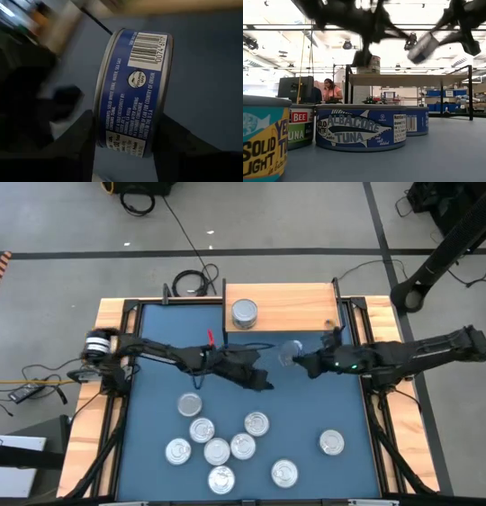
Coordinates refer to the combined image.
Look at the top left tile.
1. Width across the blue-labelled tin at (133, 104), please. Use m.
around 0.04 m
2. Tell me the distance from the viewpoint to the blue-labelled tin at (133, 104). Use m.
around 0.09 m
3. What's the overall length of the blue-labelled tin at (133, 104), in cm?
around 7 cm
